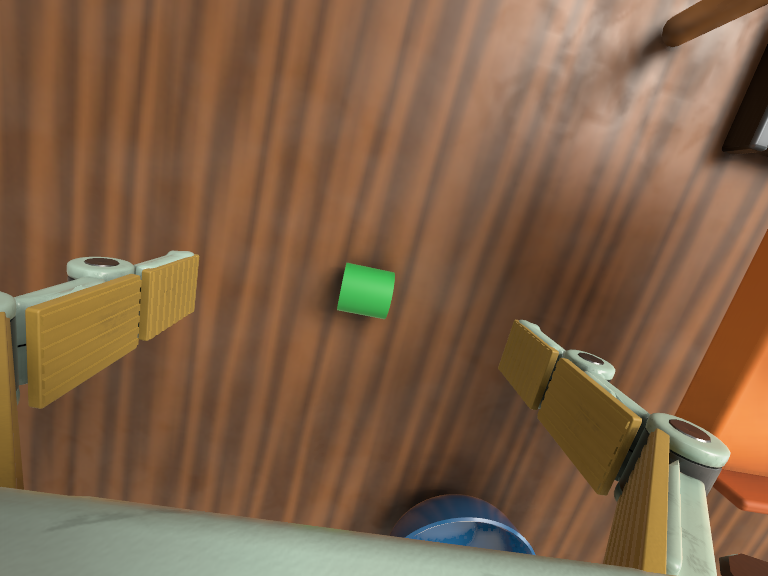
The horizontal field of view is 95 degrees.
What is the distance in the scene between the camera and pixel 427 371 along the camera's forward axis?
0.286 metres

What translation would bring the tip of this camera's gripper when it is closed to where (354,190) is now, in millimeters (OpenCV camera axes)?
(-6, -83, 47)

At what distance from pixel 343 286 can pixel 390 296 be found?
3.2 centimetres

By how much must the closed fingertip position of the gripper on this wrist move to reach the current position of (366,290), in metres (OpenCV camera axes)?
(0.003, -0.013, 0.033)

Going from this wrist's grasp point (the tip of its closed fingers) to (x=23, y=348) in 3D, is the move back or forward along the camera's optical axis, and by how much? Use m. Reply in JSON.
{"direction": "back", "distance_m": 0.092}

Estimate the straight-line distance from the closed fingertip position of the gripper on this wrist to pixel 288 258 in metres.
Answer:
0.088

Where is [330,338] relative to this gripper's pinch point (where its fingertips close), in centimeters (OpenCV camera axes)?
(-2.7, 2.4, 7.6)

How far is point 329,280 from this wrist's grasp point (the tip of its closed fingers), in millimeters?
72

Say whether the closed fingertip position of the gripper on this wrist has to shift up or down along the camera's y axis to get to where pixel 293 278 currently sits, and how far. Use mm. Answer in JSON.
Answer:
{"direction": "up", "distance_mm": 22}

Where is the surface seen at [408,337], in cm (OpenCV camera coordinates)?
(1.9, 3.9, 27.8)

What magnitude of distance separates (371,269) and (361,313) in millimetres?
31

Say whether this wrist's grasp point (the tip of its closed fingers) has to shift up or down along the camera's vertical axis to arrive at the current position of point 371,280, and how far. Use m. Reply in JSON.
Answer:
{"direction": "up", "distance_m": 0.020}

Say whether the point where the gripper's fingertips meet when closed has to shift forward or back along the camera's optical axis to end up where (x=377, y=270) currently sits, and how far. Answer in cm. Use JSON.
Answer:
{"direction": "forward", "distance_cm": 4.3}

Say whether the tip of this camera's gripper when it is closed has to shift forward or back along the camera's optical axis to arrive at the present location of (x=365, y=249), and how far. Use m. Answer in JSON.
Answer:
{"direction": "forward", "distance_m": 0.059}

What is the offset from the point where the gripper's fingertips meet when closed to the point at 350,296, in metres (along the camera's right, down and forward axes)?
(-0.008, -0.009, 0.032)

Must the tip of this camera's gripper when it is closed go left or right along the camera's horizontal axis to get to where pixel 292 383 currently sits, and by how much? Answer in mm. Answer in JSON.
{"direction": "left", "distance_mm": 59}

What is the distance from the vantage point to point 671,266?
0.893 ft

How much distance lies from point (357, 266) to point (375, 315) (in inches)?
1.41

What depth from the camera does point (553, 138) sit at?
0.243 m

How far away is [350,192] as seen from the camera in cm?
24.7
